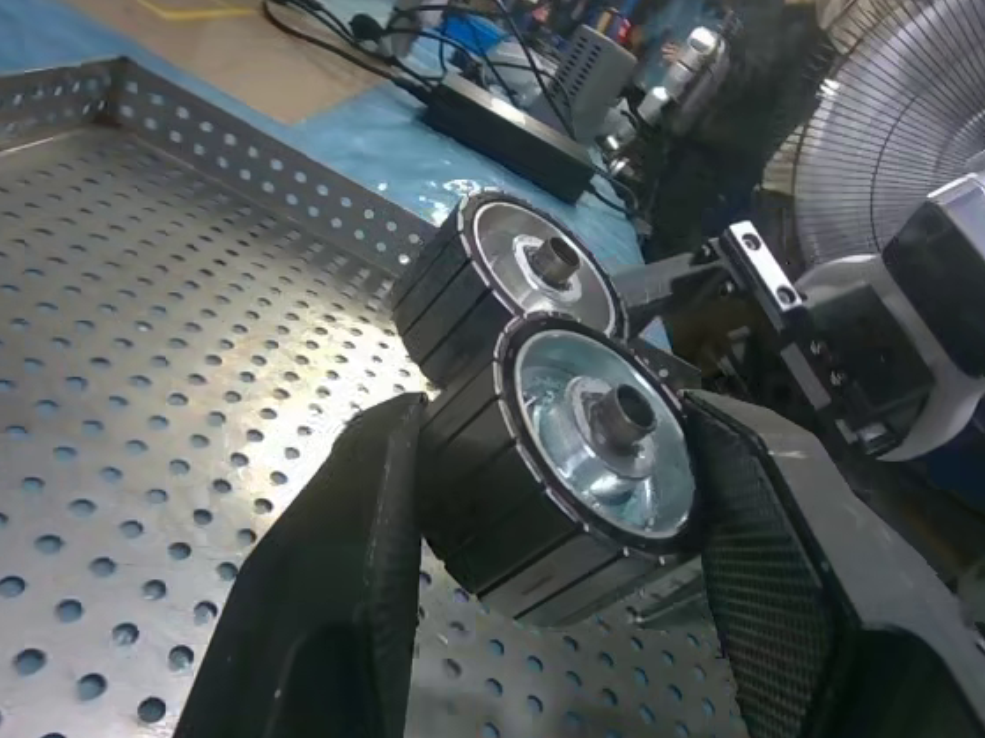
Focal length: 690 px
Input: How wide does the metal roller located at (555,481) measure? Give it in mm. Format: JSON
Output: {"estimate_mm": 43}
Input: What's the distance to the metal roller located at (555,481) from the camera position? Give it in mm. Format: JSON
Output: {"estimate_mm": 83}
